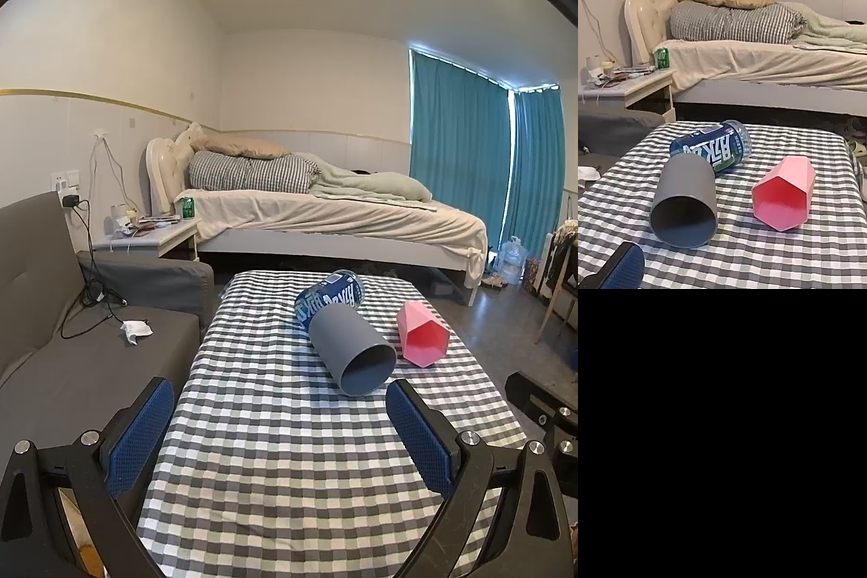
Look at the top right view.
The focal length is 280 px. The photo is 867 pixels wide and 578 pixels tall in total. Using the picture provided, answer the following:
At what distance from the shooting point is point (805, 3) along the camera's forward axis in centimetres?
256.9

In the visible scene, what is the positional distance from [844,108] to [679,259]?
4.477 feet

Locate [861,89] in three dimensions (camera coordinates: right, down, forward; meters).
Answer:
(0.720, -0.305, 1.339)

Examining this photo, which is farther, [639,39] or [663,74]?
[639,39]

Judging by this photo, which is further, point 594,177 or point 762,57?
point 762,57

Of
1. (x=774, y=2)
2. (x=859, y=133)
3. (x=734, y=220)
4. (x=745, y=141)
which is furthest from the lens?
(x=774, y=2)

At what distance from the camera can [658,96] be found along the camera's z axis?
5.041 feet

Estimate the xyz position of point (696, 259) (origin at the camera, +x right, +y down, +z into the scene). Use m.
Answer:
(-0.030, 0.118, 0.276)

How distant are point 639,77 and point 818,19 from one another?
1356 millimetres

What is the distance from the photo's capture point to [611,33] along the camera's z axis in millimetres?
1486

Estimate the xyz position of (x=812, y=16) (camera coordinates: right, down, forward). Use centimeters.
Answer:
(63.0, -95.7, 184.6)

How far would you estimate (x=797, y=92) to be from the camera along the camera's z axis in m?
1.454

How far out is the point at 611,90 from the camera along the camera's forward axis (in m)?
1.180

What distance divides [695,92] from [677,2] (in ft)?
2.675

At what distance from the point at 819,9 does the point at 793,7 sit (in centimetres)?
96.4

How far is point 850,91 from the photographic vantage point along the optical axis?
4.453 ft

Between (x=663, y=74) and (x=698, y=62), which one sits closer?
(x=663, y=74)

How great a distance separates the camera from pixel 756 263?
26.4 cm

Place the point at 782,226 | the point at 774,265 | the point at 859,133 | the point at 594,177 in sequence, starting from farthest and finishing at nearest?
the point at 859,133 → the point at 594,177 → the point at 782,226 → the point at 774,265

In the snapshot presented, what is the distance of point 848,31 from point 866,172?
1.079 m

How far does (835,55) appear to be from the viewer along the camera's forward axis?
1.352m

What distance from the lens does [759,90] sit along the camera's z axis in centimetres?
151.1

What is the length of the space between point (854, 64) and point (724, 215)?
130.3 cm
